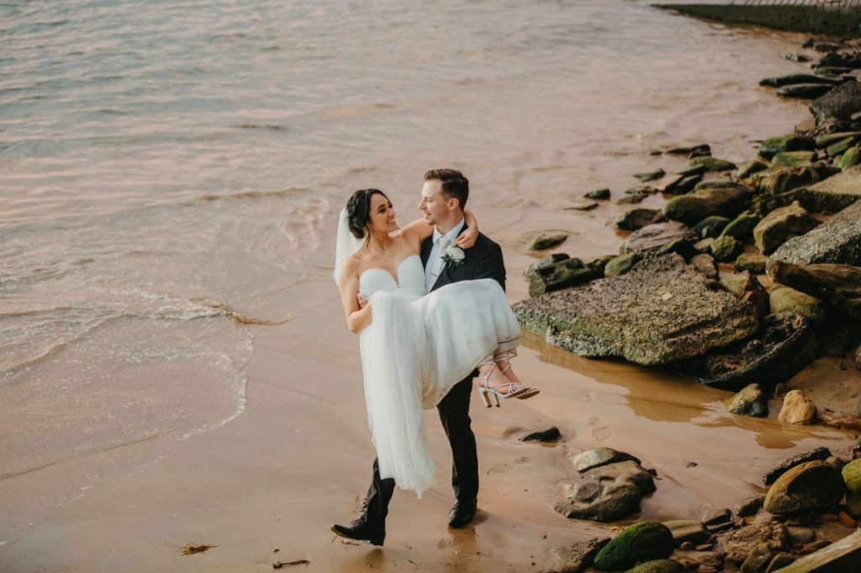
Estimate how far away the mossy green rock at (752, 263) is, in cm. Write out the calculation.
Edges: (734, 262), (766, 266)
True size ≈ 31.8 cm
Size in the image = √((766 - 734)² + (266 - 262)²) = 32 px
Focal length ≈ 910 px
Distance = focal length · true size / size in the image = 910 · 31.8 / 32 = 904.3 cm
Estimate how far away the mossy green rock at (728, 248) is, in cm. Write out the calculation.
Edges: (710, 247), (743, 247)
True size ≈ 34.7 cm
Size in the image = 743 - 710 = 33 px
Distance = focal length · true size / size in the image = 910 · 34.7 / 33 = 956.9 cm
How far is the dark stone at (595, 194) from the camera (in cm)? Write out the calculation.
Edges: (584, 197), (610, 192)
True size ≈ 37.3 cm
Size in the image = √((610 - 584)² + (197 - 192)²) = 26 px
Distance = focal length · true size / size in the image = 910 · 37.3 / 26 = 1305.5 cm
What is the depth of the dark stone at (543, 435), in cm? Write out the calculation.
Edges: (519, 440), (560, 430)
True size ≈ 29.9 cm
Size in the image = √((560 - 519)² + (440 - 430)²) = 42 px
Distance = focal length · true size / size in the image = 910 · 29.9 / 42 = 647.8 cm
